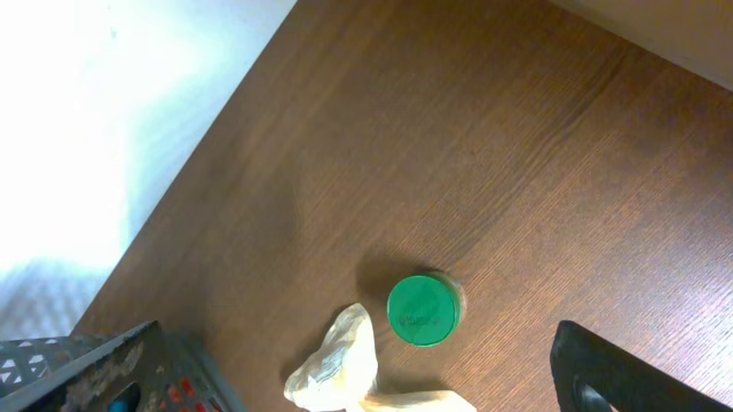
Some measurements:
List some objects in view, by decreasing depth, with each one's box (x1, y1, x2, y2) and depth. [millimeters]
1. white plastic bag: [284, 303, 475, 412], 384 mm
2. green-capped jar: [387, 272, 466, 348], 343 mm

